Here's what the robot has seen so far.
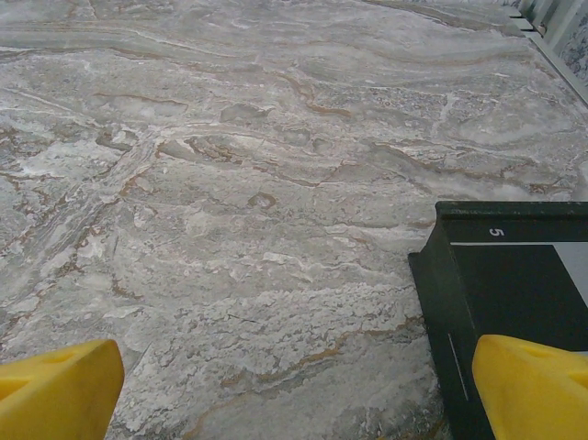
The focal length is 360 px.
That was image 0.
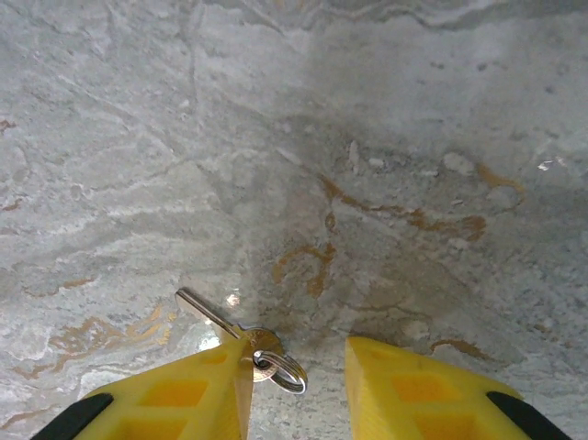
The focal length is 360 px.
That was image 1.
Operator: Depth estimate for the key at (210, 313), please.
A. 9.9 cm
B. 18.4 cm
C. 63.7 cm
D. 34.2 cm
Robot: A
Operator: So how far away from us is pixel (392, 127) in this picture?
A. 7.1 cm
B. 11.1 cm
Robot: A
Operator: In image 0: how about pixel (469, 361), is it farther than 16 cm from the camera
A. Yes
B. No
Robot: B
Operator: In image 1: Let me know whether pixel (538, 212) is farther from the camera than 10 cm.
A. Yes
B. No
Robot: B
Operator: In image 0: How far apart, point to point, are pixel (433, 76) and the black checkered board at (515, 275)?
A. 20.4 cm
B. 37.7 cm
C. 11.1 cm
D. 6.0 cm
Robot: A
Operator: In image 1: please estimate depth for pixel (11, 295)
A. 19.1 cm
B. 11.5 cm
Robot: B
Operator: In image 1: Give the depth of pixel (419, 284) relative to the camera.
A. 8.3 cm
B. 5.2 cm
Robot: A
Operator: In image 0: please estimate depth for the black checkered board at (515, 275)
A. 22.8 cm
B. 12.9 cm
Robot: B
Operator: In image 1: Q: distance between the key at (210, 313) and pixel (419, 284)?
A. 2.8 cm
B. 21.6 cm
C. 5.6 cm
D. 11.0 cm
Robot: C
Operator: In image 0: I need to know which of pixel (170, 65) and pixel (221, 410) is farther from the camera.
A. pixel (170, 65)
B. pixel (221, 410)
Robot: A
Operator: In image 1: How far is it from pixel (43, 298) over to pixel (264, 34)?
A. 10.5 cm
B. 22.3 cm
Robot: A
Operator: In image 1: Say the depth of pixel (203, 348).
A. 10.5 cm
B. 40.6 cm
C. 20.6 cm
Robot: A
